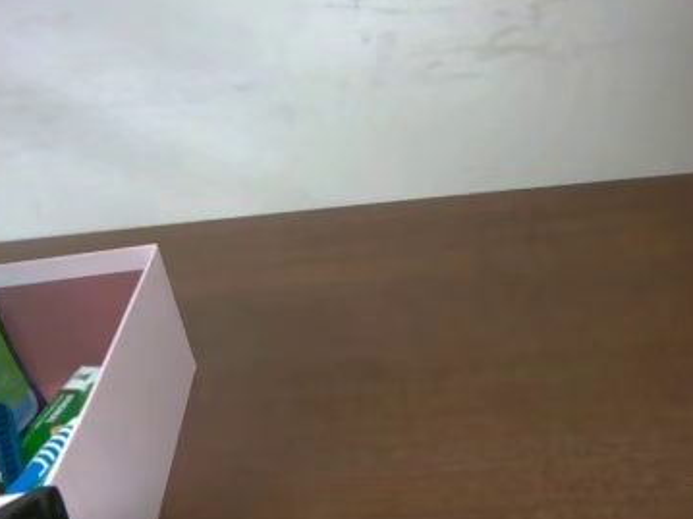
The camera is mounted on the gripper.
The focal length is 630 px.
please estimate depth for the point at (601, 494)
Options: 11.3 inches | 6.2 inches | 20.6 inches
11.3 inches
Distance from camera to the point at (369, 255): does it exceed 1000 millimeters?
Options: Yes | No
No
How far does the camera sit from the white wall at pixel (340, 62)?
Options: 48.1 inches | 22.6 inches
22.6 inches
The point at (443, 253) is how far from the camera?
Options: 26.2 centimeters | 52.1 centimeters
52.1 centimeters
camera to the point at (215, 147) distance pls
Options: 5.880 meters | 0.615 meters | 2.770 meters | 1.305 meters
0.615 meters
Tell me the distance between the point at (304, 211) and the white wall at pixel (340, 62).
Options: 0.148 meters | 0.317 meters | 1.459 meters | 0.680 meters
0.148 meters
